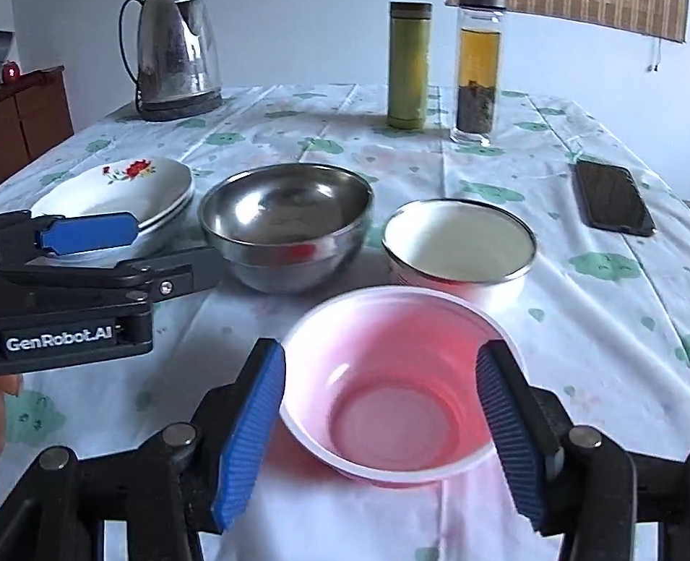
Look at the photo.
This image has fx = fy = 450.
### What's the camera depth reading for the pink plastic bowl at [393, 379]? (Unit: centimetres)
25.1 centimeters.

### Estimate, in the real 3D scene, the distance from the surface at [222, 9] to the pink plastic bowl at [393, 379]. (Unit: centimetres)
204.6 centimeters.

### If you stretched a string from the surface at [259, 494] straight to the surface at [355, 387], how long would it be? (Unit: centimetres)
8.2 centimeters.

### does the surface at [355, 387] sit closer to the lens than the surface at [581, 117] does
Yes.

